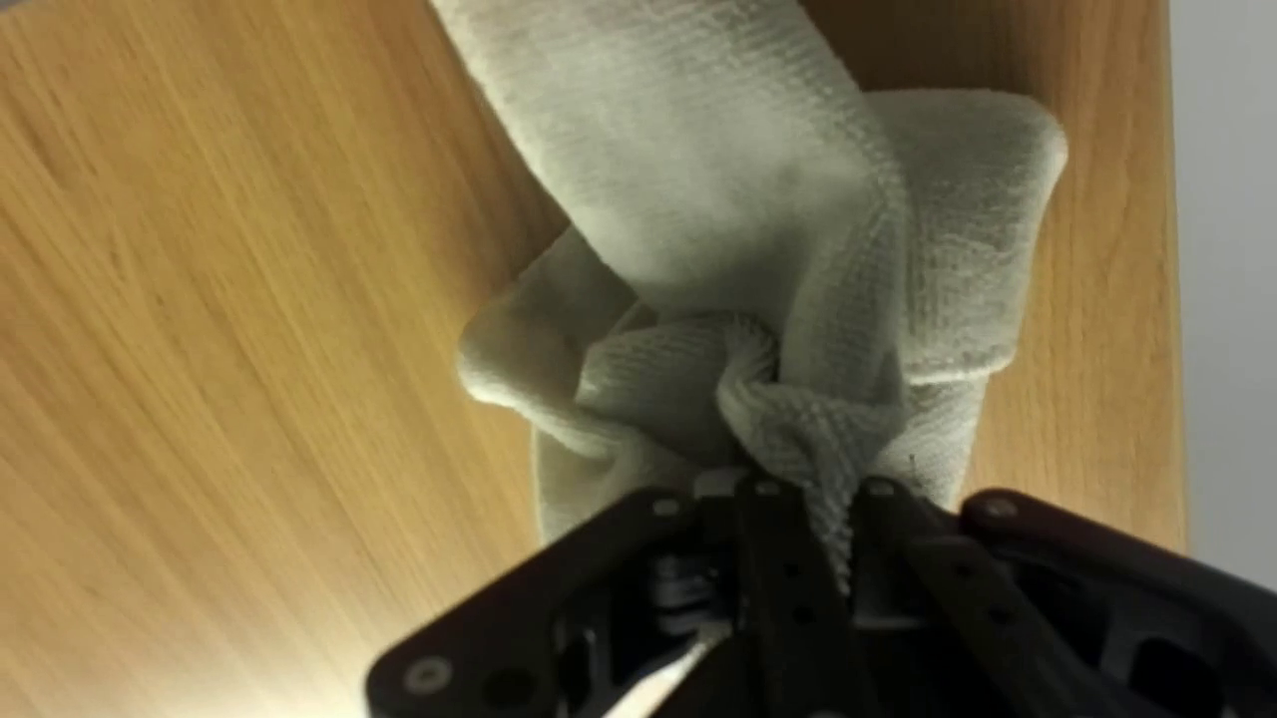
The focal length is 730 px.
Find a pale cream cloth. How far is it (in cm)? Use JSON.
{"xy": [728, 190], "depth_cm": 15.0}
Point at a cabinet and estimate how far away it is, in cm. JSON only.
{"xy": [249, 380], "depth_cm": 21.6}
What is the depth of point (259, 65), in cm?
17.4
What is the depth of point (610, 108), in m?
0.15
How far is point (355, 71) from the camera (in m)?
0.17
